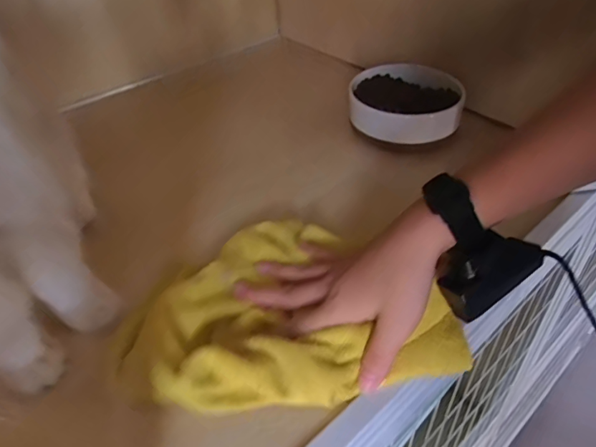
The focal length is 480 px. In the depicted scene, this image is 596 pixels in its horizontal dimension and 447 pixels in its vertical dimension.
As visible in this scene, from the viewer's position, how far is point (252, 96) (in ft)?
3.041

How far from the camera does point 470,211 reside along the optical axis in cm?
30.6

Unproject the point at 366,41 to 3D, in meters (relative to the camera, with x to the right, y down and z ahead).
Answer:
(0.112, -0.296, 0.778)

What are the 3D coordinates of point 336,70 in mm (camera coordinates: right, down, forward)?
(63, -251, 789)

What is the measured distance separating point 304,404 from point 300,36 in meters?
0.763

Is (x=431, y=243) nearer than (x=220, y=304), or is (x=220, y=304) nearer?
(x=431, y=243)

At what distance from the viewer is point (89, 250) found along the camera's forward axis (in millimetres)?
490

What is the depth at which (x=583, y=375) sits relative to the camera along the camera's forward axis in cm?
124.9

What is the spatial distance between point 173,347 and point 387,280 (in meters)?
0.155

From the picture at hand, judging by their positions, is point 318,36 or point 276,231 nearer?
point 276,231

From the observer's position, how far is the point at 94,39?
725 millimetres

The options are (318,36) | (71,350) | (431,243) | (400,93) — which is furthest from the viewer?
(318,36)

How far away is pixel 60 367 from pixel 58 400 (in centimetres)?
2.3

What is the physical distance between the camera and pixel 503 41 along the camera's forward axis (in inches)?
21.67

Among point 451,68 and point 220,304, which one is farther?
point 451,68

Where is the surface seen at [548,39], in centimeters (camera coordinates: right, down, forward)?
(26.6, -19.6, 49.7)

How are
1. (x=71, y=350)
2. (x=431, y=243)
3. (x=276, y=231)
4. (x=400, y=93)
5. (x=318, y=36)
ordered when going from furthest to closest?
(x=318, y=36) > (x=400, y=93) > (x=276, y=231) > (x=71, y=350) > (x=431, y=243)

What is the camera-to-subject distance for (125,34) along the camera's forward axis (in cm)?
72.1

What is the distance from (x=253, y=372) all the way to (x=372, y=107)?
0.329 metres

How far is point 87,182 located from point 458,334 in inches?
14.87

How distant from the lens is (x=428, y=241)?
316 mm

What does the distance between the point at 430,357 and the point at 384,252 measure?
81mm

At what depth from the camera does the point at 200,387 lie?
323 mm
